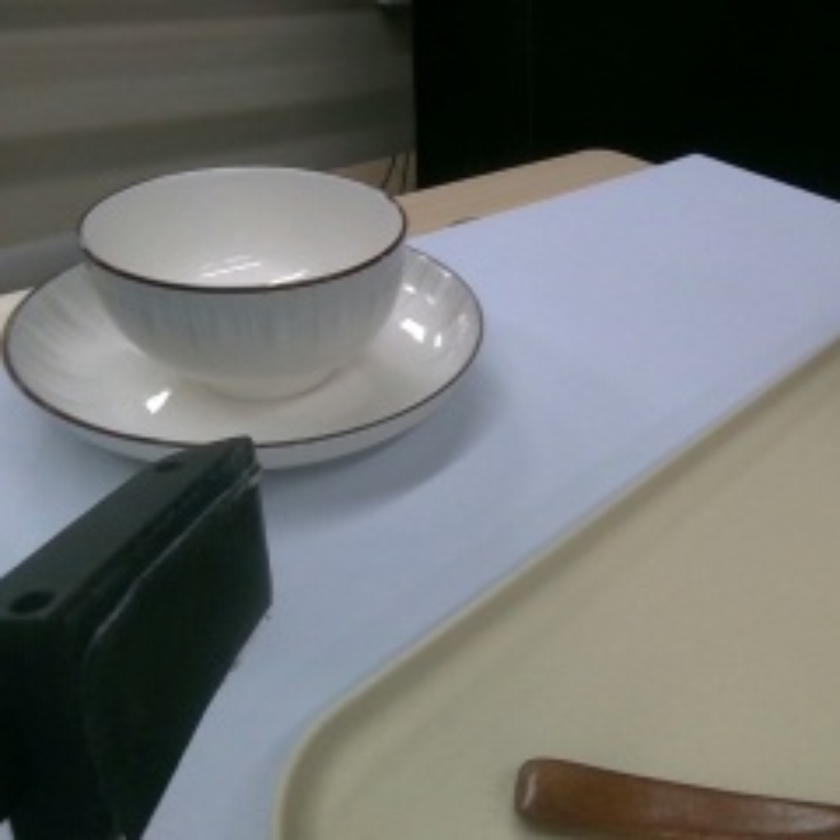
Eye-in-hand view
Want the tray at pixel (726, 645) farther from the image centre? Push it from which side, left or right?
Left
Pushing it toward the image centre, which direction does the bowl at pixel (243, 253) go: right or left?
Right
After a horizontal flip (left swapped with right), which half of the image would the bowl at pixel (243, 253) be in, right or left?
Right
